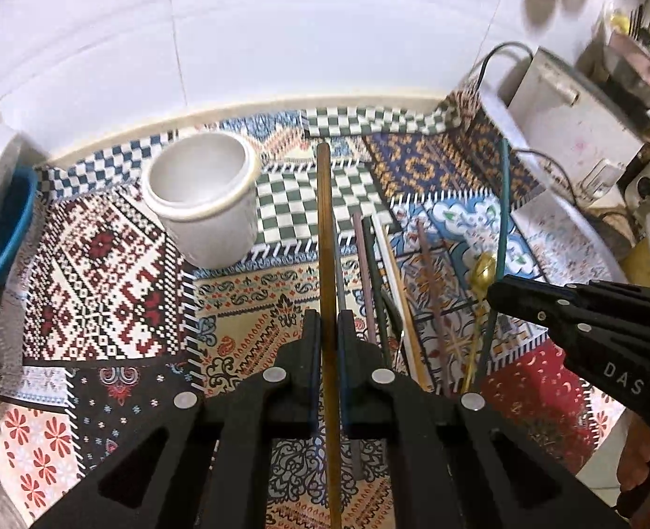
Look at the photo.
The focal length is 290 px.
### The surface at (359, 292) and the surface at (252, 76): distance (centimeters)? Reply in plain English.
From the surface at (359, 292) to the surface at (252, 76) it is 28.0cm.

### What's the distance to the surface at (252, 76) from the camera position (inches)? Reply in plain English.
From the viewpoint of this photo, the surface at (252, 76) is 11.4in away.

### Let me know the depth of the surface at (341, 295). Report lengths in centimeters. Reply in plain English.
The camera is separated from the surface at (341, 295) by 24.5cm.

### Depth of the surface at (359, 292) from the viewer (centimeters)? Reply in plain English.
The estimated depth of the surface at (359, 292) from the camera is 25.2cm.

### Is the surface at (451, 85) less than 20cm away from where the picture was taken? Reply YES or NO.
NO

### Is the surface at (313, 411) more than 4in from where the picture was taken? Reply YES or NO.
NO

